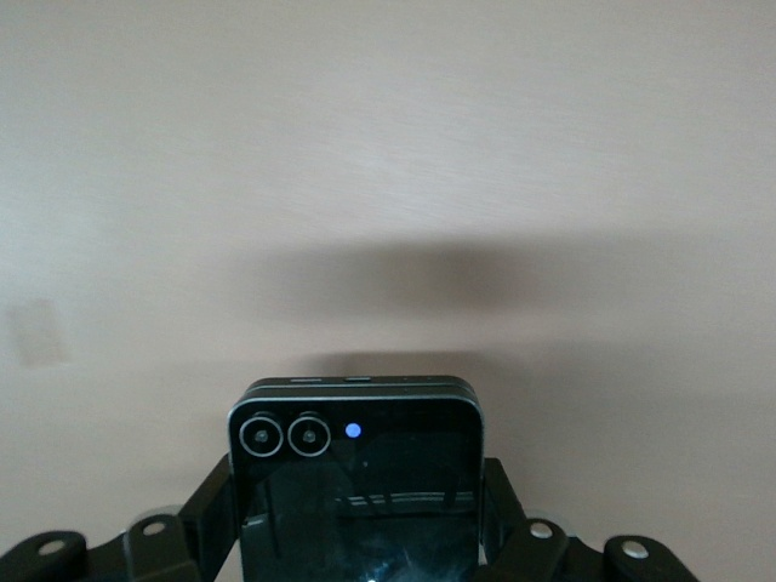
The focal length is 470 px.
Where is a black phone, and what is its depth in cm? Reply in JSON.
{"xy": [357, 472], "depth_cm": 13.0}
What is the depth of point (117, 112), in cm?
19.2
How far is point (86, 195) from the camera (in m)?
0.199
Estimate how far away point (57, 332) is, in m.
0.211
